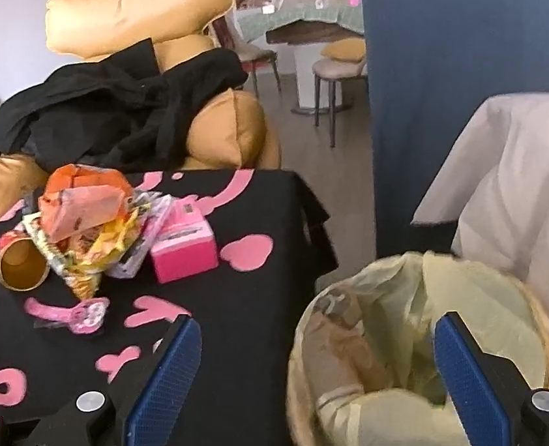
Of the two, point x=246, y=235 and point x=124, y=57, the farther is point x=124, y=57.
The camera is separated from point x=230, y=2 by 1132mm.
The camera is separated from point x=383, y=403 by 255mm.
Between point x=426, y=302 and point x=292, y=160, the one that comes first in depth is point x=426, y=302.
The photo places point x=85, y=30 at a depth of 1082mm.
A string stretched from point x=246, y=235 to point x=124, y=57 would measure 819mm.
